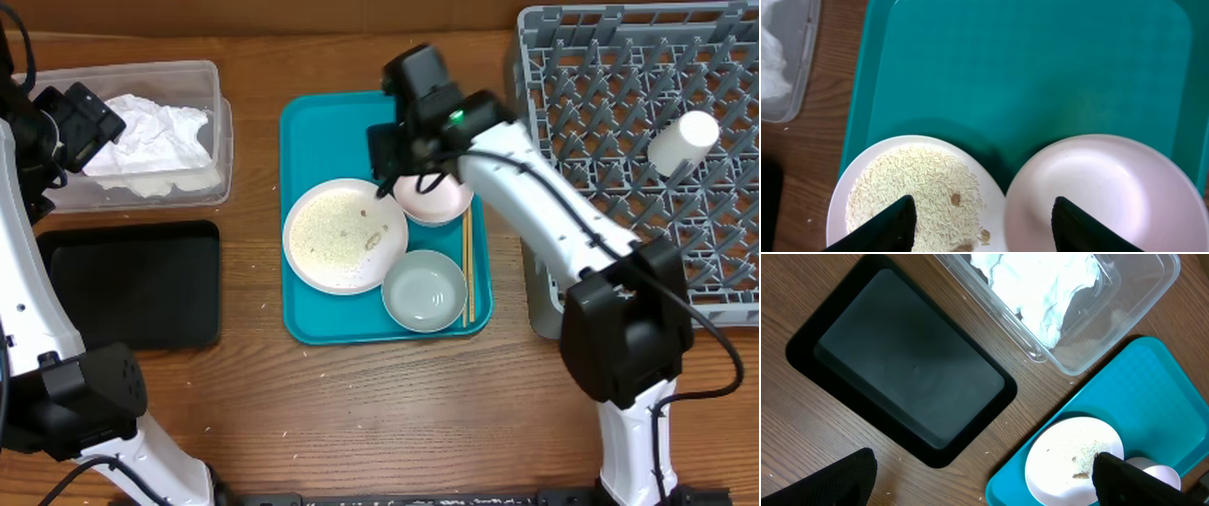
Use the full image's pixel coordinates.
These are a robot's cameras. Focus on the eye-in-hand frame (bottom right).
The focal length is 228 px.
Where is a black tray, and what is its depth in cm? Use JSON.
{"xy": [901, 373], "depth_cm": 34.6}
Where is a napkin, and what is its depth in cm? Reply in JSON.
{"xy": [1041, 283], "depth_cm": 33.3}
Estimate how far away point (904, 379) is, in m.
0.349
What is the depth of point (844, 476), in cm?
7.4
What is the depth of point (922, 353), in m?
0.343
